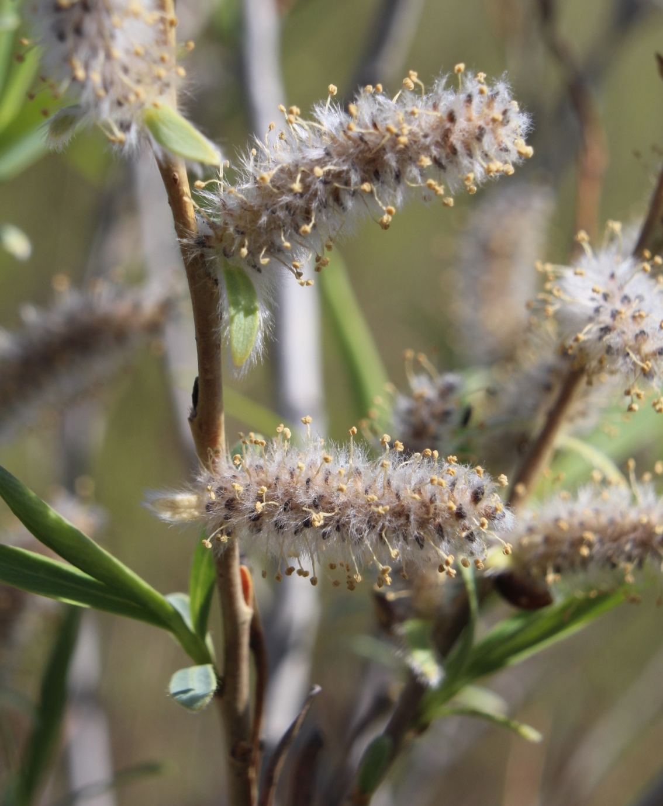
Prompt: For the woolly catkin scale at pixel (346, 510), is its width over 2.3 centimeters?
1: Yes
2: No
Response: 2

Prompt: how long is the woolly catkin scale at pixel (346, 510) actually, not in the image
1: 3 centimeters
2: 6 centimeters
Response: 1

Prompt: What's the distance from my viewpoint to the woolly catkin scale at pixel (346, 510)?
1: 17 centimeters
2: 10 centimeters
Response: 2

